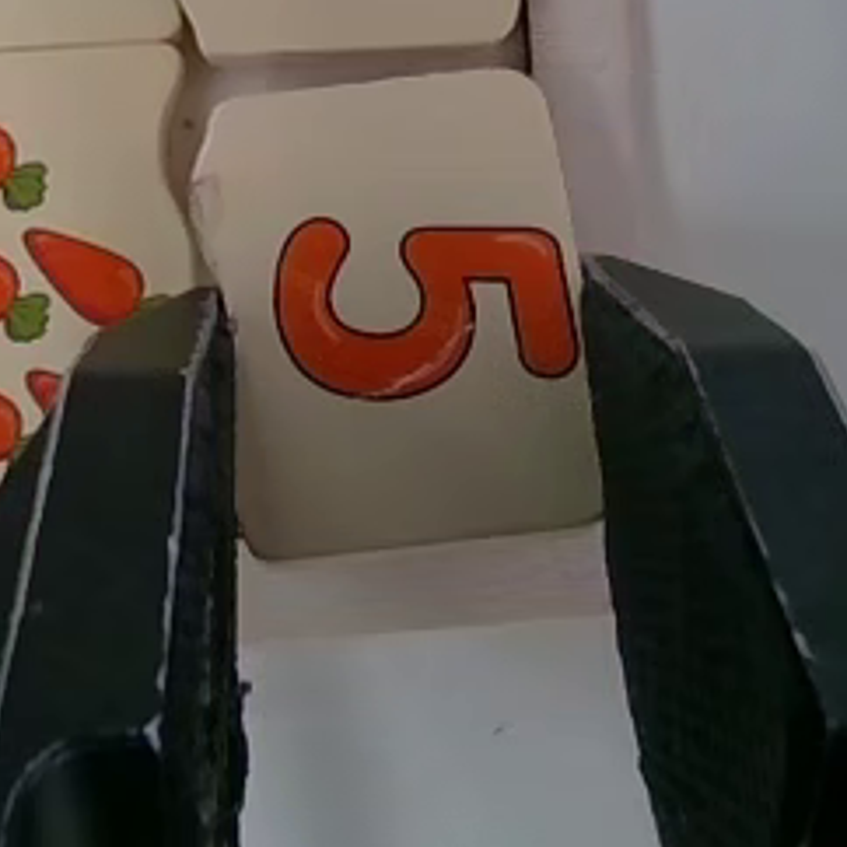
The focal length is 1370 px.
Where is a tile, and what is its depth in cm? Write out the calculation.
Position in the image: (379, 222)
Endpoints: (366, 84), (418, 543)
Size in the image = sqrt((418 - 366)^2 + (543 - 84)^2) = 462 px
Physical size ≈ 3.4 cm
Depth = focal length * physical size / size in the image = 1370 * 3.4 / 462 = 10.1 cm
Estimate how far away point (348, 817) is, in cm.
11.3
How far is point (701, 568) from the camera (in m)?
0.074
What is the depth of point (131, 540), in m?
0.069
